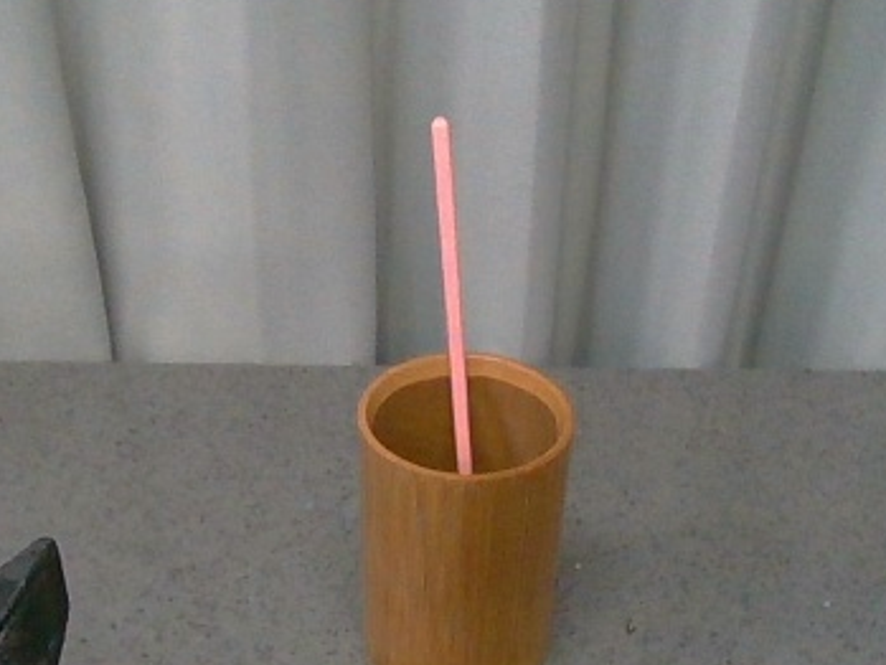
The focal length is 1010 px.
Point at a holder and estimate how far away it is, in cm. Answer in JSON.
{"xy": [458, 559], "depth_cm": 36.7}
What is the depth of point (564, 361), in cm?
70.0
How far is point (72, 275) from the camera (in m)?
0.625
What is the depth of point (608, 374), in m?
0.646
